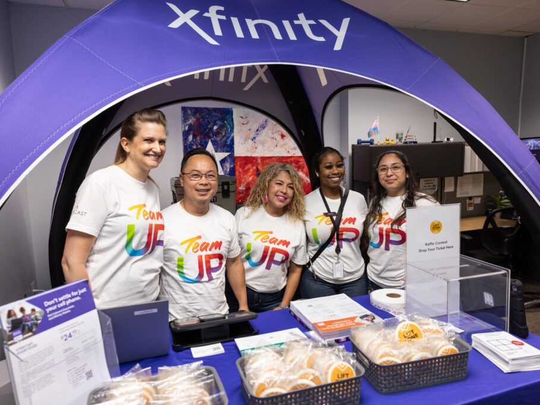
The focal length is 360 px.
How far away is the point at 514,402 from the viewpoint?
3.47ft

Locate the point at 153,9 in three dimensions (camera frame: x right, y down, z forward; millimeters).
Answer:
(-464, -771, 1470)

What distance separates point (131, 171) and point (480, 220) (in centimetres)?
418

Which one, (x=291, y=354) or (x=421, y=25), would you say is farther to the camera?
(x=421, y=25)

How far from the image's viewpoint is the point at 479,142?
1.71 metres

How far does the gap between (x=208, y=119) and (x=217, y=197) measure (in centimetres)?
87

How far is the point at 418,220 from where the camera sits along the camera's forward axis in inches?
58.9

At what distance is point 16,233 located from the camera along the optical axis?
278 centimetres

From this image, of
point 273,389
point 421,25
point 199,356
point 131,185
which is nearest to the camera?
point 273,389

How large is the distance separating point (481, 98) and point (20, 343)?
2042 millimetres

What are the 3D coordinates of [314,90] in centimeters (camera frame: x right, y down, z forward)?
(37, -94, 303)

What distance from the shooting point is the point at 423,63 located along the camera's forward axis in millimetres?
1725

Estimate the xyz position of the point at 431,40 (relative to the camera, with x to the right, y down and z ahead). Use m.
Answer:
(1.93, -1.93, 4.29)

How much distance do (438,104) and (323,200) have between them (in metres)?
0.82

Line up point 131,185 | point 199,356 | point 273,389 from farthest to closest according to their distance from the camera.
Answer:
point 131,185 > point 199,356 > point 273,389

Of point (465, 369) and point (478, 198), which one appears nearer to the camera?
point (465, 369)

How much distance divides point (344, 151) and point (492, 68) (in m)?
2.32

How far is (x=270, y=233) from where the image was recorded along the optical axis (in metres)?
1.96

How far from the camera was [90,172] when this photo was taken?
3.54 m

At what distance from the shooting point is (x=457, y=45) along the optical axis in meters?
4.40

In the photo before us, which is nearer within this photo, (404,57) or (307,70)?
(404,57)

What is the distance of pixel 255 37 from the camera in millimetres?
1539

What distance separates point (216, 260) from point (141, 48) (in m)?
0.93
